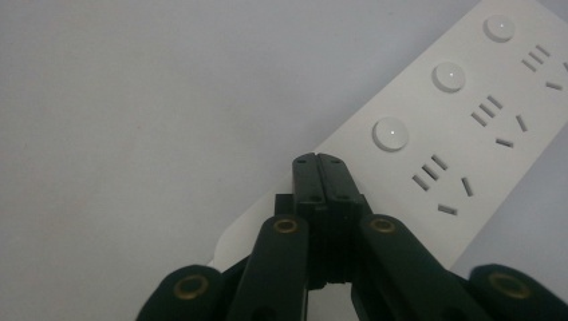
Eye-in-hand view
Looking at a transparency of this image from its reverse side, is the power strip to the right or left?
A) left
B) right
A) left
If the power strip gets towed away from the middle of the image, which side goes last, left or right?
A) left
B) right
A) left
